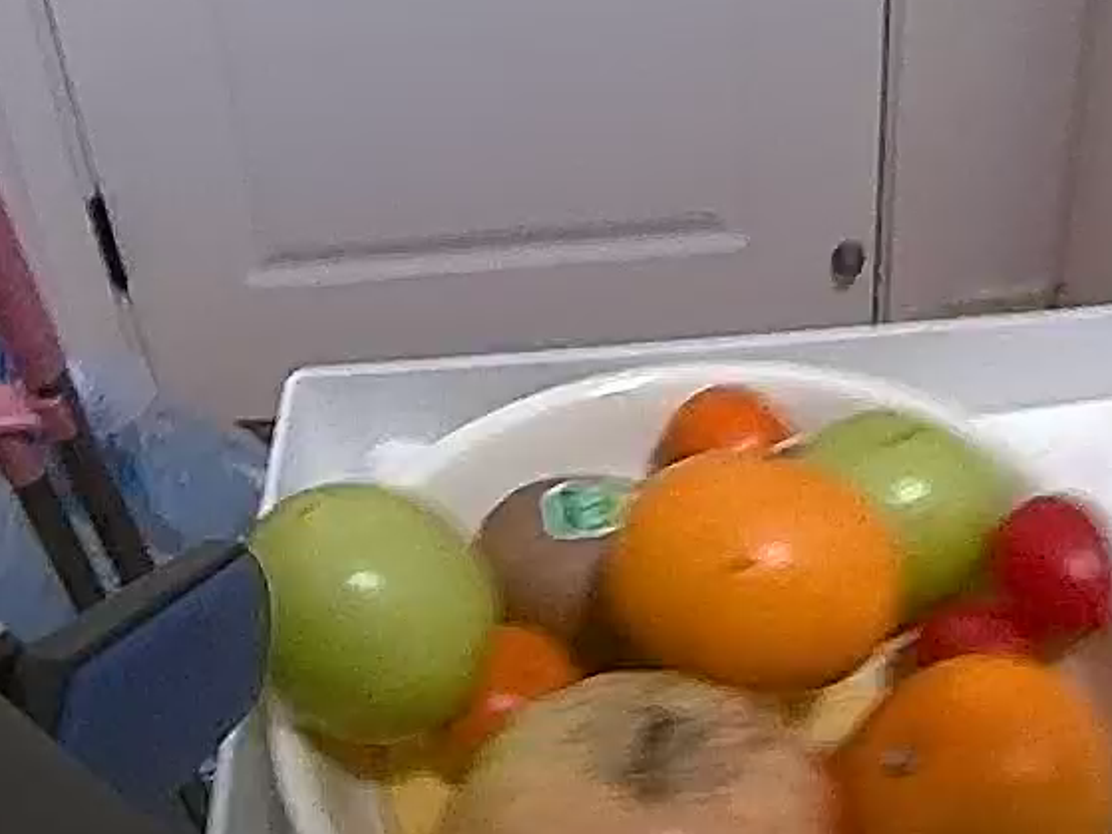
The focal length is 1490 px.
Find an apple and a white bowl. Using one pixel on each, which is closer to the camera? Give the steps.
Apple: at (378, 586), depth ~ 27.9 cm
White bowl: at (599, 424), depth ~ 38.7 cm
Comparison: 27.9 < 38.7
Closer: apple
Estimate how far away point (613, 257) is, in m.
1.45
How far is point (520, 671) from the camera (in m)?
0.31
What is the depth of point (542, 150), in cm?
137.4
